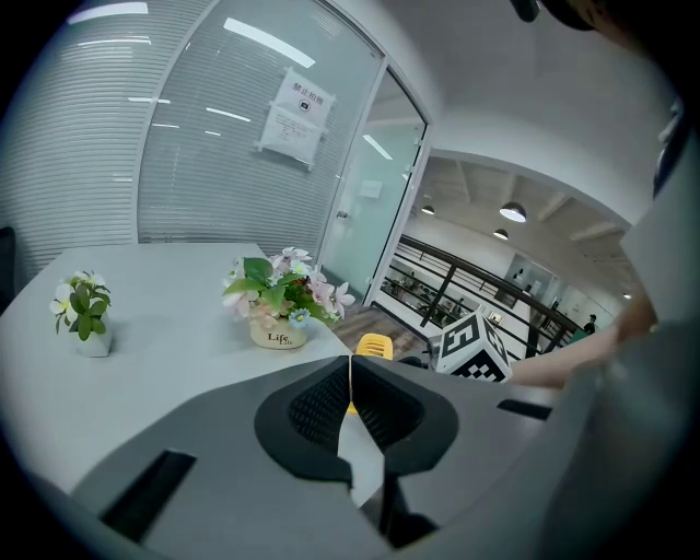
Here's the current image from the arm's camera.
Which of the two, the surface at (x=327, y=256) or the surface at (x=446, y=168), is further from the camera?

the surface at (x=446, y=168)

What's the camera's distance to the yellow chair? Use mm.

202 mm

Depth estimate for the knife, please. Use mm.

no knife in this image

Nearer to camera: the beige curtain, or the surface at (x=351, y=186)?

can't see any beige curtain

